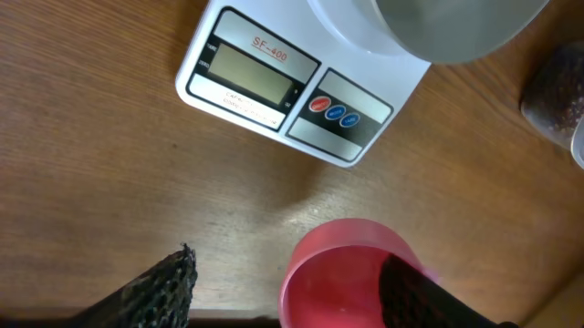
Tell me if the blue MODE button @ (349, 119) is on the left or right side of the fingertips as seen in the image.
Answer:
right
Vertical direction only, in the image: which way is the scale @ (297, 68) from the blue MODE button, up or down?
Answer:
up
